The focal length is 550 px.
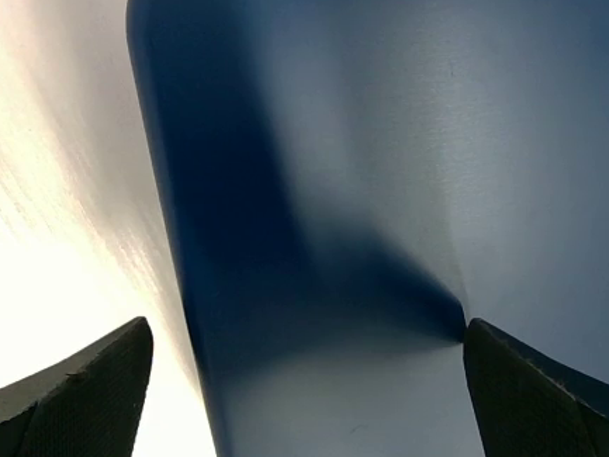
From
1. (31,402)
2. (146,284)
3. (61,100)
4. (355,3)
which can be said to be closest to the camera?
(31,402)

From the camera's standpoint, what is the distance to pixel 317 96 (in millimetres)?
119

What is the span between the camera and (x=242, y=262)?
0.13m

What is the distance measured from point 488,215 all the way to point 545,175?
0.67 inches

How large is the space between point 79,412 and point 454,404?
0.324 feet

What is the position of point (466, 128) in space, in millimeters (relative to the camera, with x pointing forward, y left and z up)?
(127, -37, 23)

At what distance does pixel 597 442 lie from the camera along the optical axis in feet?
0.26

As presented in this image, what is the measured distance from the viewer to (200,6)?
10.8 cm

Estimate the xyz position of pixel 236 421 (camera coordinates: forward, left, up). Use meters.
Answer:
(0.138, 0.017, -0.049)

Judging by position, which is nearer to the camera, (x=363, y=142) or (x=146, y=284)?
(x=363, y=142)

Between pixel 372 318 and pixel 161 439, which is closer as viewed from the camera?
pixel 372 318

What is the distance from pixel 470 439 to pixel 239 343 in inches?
3.01

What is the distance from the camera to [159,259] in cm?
18.8

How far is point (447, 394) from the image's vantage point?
14.9 centimetres

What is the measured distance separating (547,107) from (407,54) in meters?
0.04

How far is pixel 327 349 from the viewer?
136 millimetres

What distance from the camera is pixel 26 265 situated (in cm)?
17.6

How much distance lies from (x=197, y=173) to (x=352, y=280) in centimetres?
4.4

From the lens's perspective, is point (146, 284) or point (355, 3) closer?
point (355, 3)

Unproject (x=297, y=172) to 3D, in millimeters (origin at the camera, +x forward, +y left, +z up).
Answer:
(123, 1, 12)

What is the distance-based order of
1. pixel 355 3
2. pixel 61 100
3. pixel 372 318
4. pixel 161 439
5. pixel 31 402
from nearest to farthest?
pixel 31 402, pixel 355 3, pixel 372 318, pixel 61 100, pixel 161 439

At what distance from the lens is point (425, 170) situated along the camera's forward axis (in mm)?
128

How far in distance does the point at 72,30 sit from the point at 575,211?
0.14 m
